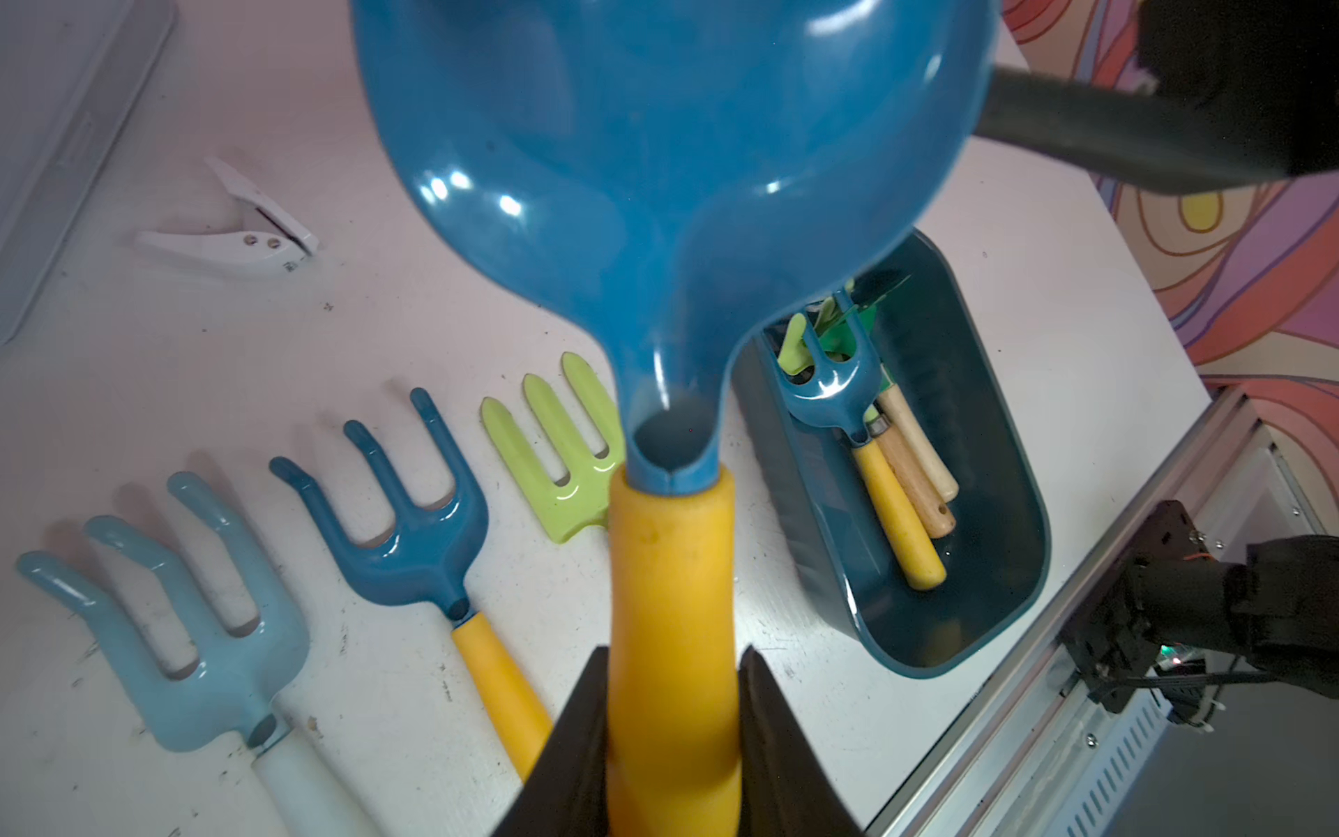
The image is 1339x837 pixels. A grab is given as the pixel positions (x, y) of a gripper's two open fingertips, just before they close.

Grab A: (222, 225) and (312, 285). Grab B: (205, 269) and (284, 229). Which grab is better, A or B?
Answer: A

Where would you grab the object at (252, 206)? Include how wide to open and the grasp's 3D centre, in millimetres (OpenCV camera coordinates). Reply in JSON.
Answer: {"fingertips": [[173, 293], [311, 209]], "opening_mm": 72, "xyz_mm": [-217, -78, 239]}

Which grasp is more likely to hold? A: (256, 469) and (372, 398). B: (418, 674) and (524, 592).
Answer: B

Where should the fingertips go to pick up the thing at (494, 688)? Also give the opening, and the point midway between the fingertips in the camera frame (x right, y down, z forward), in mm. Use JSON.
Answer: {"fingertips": [[433, 647], [499, 598]], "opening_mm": 36, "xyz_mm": [-105, 101, 241]}

